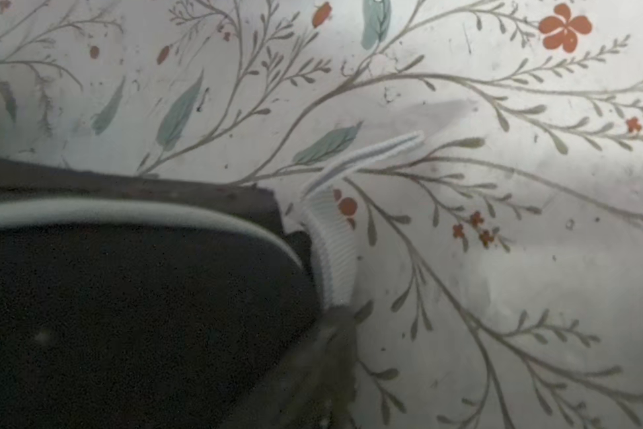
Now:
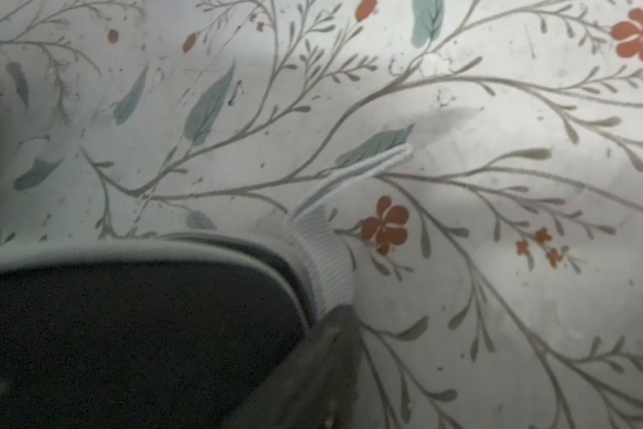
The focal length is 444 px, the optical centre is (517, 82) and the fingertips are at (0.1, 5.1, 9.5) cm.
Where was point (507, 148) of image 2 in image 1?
[446, 139]
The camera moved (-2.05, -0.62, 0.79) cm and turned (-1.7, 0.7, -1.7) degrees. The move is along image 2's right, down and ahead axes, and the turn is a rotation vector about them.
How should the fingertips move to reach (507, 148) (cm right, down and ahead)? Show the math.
In image 1: (446, 139)
Lens distortion: small
Corrected for the turn = (446, 139) rotated by (1.7, -0.7, 1.7) degrees = (439, 124)
Parallax in x = 439 - 507 = -68 px
Pixels from centre = 439 - 517 = -78 px
Depth = (focal length × move right - pixels from centre × move ahead) / parallax = (444 × (-2.05) - (-78) × 0.79) / (-68) = (-910.2 - (-61.62)) / (-68) = -848.58 / (-68) = 12.5 cm
Right of the camera ≈ -0.3 cm
Down from the camera ≈ 1.7 cm
Offset = (right, down, depth) - fingertips = (-0.3, 1.7, 12.5) - (0.1, 5.1, 9.5) = (-0.4, -3.4, 3.0) cm
Is that point where the fingertips would close? no
